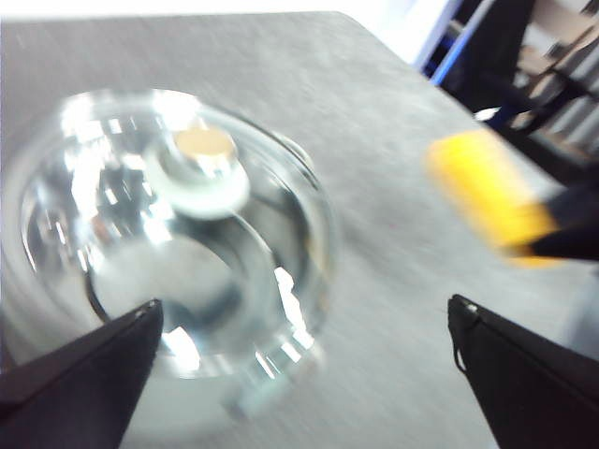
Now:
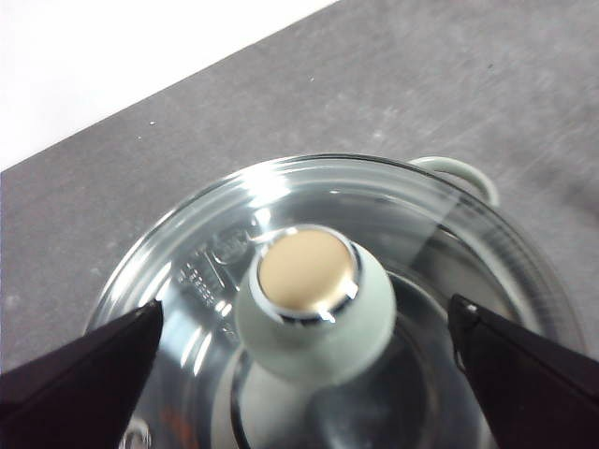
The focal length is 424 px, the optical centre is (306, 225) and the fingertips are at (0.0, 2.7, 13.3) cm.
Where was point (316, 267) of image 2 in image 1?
[209, 145]
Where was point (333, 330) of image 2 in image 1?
[207, 183]
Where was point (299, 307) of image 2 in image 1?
[195, 159]
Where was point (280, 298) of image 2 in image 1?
[185, 151]
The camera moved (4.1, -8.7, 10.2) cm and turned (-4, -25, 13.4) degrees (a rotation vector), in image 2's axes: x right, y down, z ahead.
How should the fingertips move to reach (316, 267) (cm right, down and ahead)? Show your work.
Same point in image 1: (209, 145)
Lens distortion: small
Without the rotation = (209, 145) rotated by (4, 25, -13.4) degrees = (376, 118)
Parallax in y = 118 - 267 = -149 px
Pixels from centre = 118 - 225 = -107 px
Depth = (focal length * move down - pixels from centre * move ahead) / parallax = (424 * (-8.7) - (-107) * 10.2) / (-149) = (-3688.8 - (-1091.4)) / (-149) = -2597.4 / (-149) = 17.4 cm
Right of the camera = (x - centre x) * depth / focal length = (316 - 306) * 17.4 / 424 = 0.4 cm
Down from the camera = (y - centre y) * depth / focal length = (267 - 225) * 17.4 / 424 = 1.7 cm
From the fingertips = (right, down, depth) - fingertips = (0.4, 1.7, 17.4) - (0.0, 2.7, 13.3) = (0.4, -1.0, 4.1) cm
Between the fingers? no
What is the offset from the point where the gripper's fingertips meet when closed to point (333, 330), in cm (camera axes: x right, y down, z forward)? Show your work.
Same point in image 1: (207, 183)
Lens distortion: small
Without the rotation = (207, 183) rotated by (4, 25, -13.4) degrees = (383, 156)
Parallax in y = 156 - 330 = -174 px
Pixels from centre = 156 - 225 = -69 px
Depth = (focal length * move down - pixels from centre * move ahead) / parallax = (424 * (-8.7) - (-69) * 10.2) / (-174) = (-3688.8 - (-703.8)) / (-174) = -2985 / (-174) = 17.2 cm
Right of the camera = (x - centre x) * depth / focal length = (333 - 306) * 17.2 / 424 = 1.1 cm
Down from the camera = (y - centre y) * depth / focal length = (330 - 225) * 17.2 / 424 = 4.3 cm
From the fingertips = (right, down, depth) - fingertips = (1.1, 4.3, 17.2) - (0.0, 2.7, 13.3) = (1.1, 1.6, 3.9) cm
Between the fingers? no
